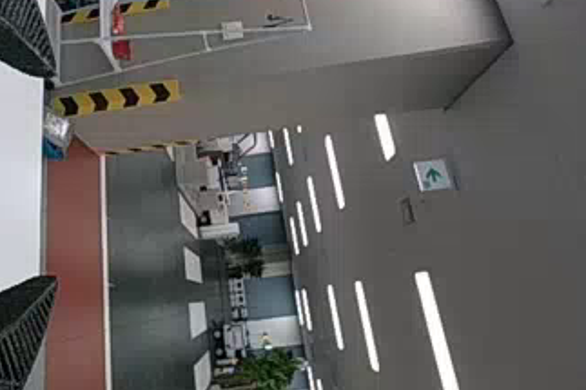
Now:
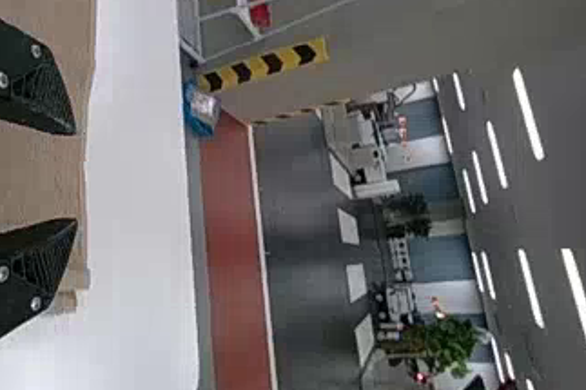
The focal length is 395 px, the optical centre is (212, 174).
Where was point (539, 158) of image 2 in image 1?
[342, 208]
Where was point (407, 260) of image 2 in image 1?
[243, 298]
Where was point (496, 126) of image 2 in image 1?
[314, 180]
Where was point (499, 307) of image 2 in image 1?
[314, 339]
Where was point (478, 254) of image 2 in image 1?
[300, 292]
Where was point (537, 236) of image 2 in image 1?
[340, 272]
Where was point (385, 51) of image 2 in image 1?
[228, 101]
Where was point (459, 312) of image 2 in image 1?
[284, 345]
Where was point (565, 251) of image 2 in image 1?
[357, 284]
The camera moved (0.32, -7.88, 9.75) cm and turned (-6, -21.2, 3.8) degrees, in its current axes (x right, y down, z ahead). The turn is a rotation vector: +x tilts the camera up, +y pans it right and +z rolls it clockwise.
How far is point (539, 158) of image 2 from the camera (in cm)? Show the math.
Same point in image 1: (342, 208)
Lens distortion: small
Corrected for the turn = (342, 208) rotated by (6, 21.2, -3.8) degrees = (537, 153)
Shift in y = 153 − 158 = -5 px, too small to triangulate
Estimated depth ≈ 516.3 cm
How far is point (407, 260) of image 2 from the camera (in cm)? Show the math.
Same point in image 1: (243, 298)
Lens distortion: small
Corrected for the turn = (243, 298) rotated by (6, 21.2, -3.8) degrees = (407, 257)
Shift in y = 257 − 260 = -3 px, too small to triangulate
Estimated depth ≈ 1282.6 cm
